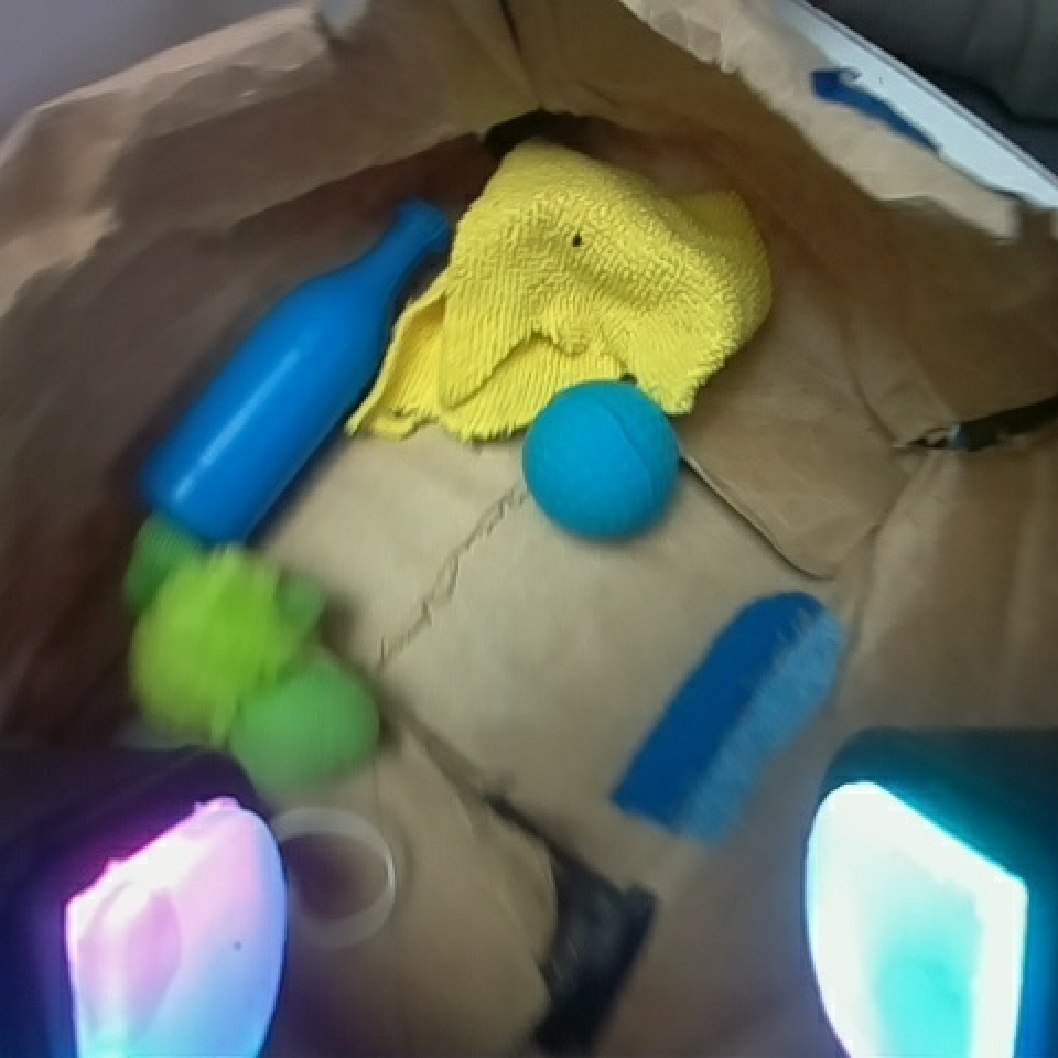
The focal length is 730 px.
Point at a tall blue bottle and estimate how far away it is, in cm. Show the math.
Location: (289, 380)
Opposite edges: (178, 523), (432, 205)
Apparent size = sqrt((432 - 178)^2 + (523 - 205)^2) = 407 px
Actual size ≈ 11.2 cm
Depth = focal length * actual size / apparent size = 730 * 11.2 / 407 = 20.1 cm
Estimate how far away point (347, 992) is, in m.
0.189
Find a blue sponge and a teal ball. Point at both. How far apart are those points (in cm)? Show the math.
Blue sponge: at (730, 715), depth ≈ 18.2 cm
Teal ball: at (600, 459), depth ≈ 17.5 cm
Gap across the image ≈ 7.2 cm
Depth gap = 18.2 - 17.5 = 0.7 cm
Straight-line distance = sqrt(gap across the image^2 + depth gap^2) = sqrt(7.2^2 + 0.7^2) = 7.2 cm
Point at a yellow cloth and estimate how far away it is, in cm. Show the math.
Location: (589, 278)
Opposite edges: (447, 268), (699, 389)
Apparent size = sqrt((699 - 447)^2 + (389 - 268)^2) = 280 px
Actual size ≈ 7.0 cm
Depth = focal length * actual size / apparent size = 730 * 7.0 / 280 = 18.2 cm
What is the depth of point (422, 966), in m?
0.191
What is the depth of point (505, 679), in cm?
20.4
